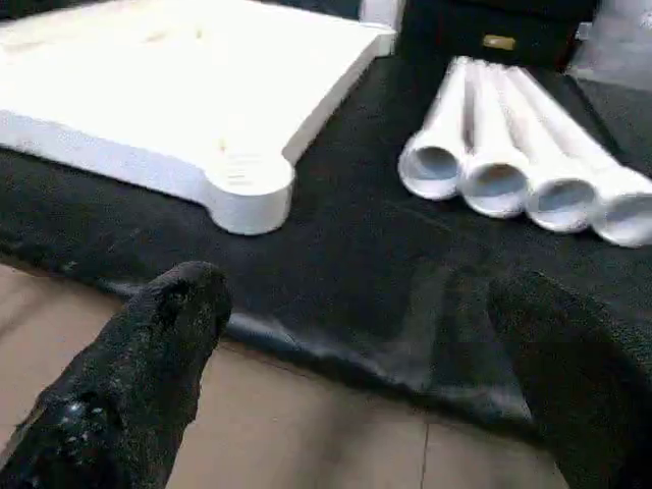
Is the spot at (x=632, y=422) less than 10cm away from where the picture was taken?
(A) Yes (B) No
A
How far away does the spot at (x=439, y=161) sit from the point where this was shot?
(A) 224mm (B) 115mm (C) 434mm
C
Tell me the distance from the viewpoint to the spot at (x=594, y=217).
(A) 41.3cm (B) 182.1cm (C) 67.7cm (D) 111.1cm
A
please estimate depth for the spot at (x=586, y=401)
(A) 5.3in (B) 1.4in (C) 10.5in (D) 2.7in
D
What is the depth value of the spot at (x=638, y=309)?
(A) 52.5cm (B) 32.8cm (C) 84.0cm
B
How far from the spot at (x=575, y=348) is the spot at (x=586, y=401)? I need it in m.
0.009m
